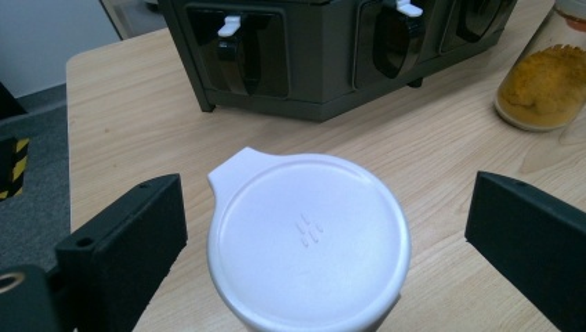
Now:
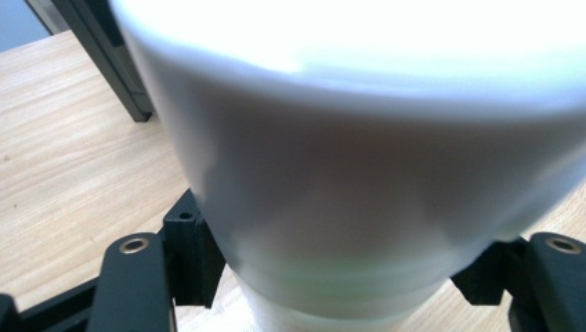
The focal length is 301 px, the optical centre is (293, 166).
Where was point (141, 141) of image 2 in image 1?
[207, 127]
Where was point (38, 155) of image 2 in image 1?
[129, 130]
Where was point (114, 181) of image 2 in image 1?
[185, 155]
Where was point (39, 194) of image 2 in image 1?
[131, 159]
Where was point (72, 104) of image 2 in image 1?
[154, 93]
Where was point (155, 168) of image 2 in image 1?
[217, 148]
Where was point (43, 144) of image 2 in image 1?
[132, 122]
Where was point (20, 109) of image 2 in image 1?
[115, 94]
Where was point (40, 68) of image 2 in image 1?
[129, 62]
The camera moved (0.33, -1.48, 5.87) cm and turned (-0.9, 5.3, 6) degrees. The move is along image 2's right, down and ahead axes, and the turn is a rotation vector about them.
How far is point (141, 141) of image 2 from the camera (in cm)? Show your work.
Same point in image 1: (207, 127)
Lens distortion: small
Corrected for the turn = (207, 127) rotated by (0.9, -5.3, -6) degrees = (172, 132)
Disparity in x = 172 - 141 = 31 px
Pixels from centre = 172 - 293 = -121 px
Depth = (focal length × move right - pixels from centre × move ahead) / disparity = (301 × 0.33 - (-121) × 5.87) / 31 = (99.33 - (-710.27)) / 31 = 809.6 / 31 = 26.1 cm
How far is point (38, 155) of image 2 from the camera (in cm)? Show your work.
Same point in image 1: (129, 130)
Lens distortion: small
Corrected for the turn = (129, 130) rotated by (0.9, -5.3, -6) degrees = (87, 143)
Disparity in x = 87 - 38 = 49 px
Pixels from centre = 87 - 293 = -206 px
Depth = (focal length × move right - pixels from centre × move ahead) / disparity = (301 × 0.33 - (-206) × 5.87) / 49 = (99.33 - (-1209.22)) / 49 = 1308.55 / 49 = 26.7 cm
